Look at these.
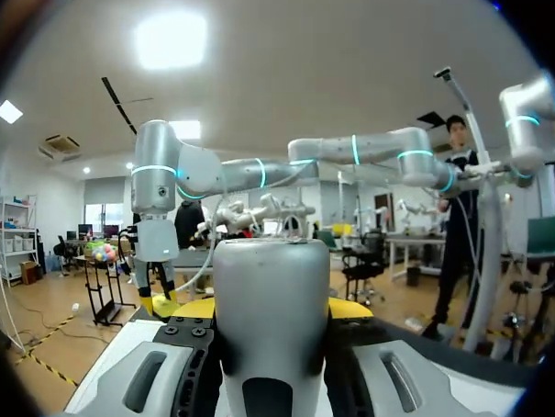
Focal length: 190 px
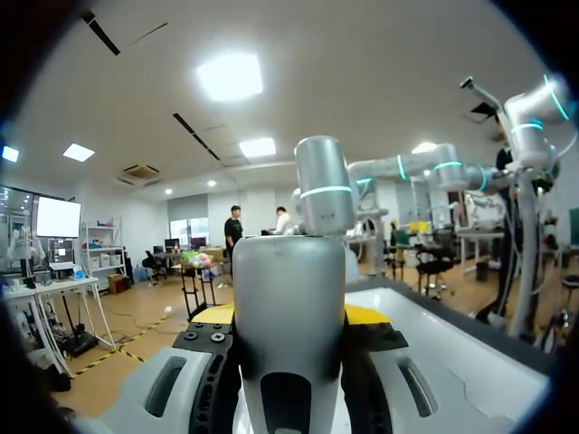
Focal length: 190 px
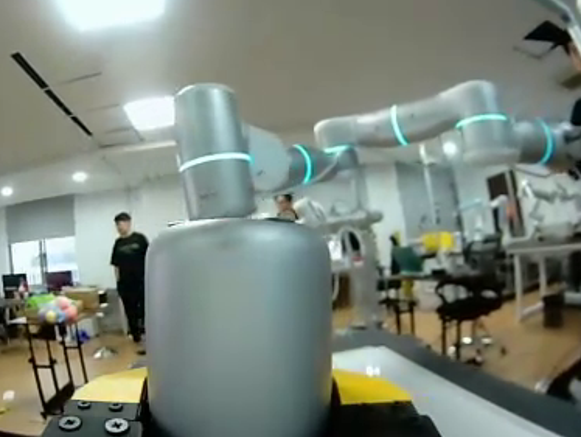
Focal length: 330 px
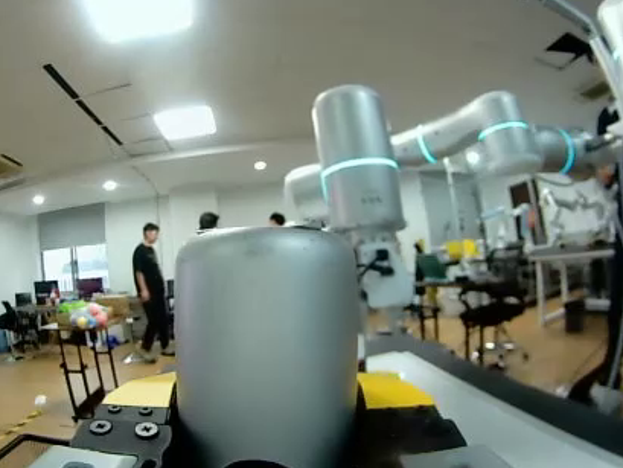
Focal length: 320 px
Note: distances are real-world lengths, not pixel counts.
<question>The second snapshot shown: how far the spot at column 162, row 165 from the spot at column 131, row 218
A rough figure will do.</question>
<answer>2.1 m.</answer>
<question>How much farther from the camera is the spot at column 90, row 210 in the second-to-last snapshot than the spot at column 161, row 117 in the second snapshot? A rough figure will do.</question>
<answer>2.7 m.</answer>
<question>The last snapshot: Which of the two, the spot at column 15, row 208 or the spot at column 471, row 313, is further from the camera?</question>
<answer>The spot at column 15, row 208.</answer>
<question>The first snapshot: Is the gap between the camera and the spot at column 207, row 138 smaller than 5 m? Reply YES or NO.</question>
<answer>YES.</answer>
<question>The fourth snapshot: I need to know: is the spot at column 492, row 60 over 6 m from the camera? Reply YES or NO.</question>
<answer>NO.</answer>
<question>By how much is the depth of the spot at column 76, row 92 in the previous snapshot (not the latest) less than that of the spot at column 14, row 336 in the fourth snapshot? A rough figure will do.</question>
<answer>1.0 m.</answer>
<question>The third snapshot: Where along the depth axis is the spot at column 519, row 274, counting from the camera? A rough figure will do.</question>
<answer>2.8 m.</answer>
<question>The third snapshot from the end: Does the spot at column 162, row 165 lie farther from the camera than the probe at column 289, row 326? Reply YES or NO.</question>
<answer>YES.</answer>
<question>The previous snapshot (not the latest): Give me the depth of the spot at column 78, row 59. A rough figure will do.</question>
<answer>1.9 m.</answer>
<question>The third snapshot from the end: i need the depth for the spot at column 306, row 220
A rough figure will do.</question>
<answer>0.4 m.</answer>
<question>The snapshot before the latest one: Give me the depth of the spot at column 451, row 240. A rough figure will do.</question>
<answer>4.6 m.</answer>
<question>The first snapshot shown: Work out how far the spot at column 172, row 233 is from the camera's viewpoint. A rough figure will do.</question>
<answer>0.3 m.</answer>
